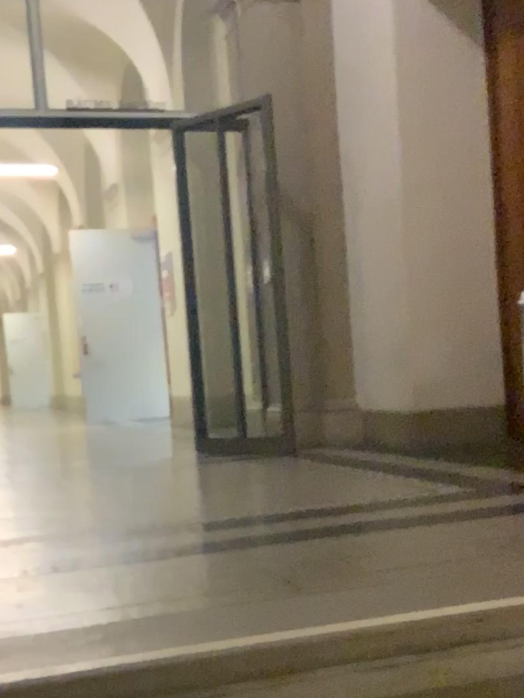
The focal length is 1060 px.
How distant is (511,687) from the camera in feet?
6.63

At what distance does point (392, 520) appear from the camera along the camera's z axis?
3168 millimetres

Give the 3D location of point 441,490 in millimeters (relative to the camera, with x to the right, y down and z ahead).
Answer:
(632, 499, 3691)

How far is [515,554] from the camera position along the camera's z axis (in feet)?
8.32

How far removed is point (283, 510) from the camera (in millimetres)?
3505

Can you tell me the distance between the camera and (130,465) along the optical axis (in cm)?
492

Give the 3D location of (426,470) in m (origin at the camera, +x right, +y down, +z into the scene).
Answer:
(0.66, 0.49, 4.23)

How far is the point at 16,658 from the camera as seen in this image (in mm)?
1910

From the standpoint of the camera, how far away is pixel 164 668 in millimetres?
1859

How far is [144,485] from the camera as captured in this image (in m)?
4.32

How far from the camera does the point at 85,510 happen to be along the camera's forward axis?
3814mm
